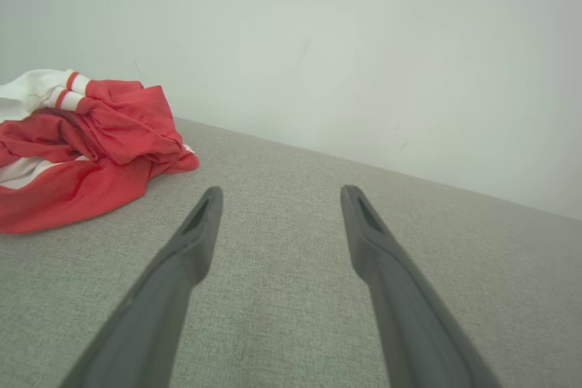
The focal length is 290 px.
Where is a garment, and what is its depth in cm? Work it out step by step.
Location: (58, 156)
Edges: (11, 82), (74, 222)
Size in the image = √((74 - 11)² + (222 - 82)²) = 154 px
Actual size ≈ 11.6 cm
Distance from the camera = focal length · actual size / size in the image = 290 · 11.6 / 154 = 21.8 cm
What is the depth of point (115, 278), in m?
0.214
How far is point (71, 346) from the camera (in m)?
0.174
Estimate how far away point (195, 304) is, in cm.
21.3
